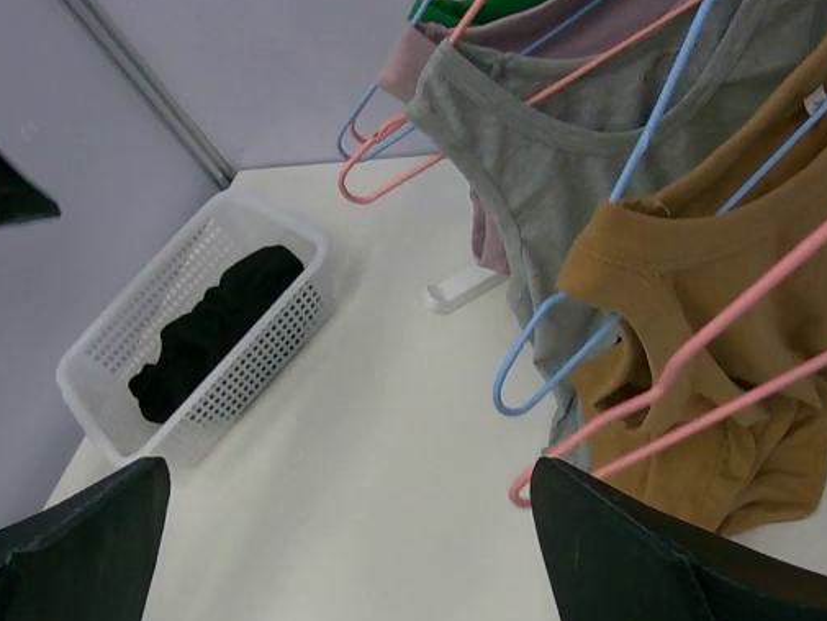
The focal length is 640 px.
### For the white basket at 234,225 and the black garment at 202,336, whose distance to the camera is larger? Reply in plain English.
Depth comparison of the white basket at 234,225 and the black garment at 202,336: the farther is the white basket.

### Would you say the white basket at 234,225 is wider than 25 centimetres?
yep

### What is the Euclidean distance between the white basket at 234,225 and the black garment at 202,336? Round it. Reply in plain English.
As the crow flies, the white basket at 234,225 to the black garment at 202,336 is 21 centimetres.

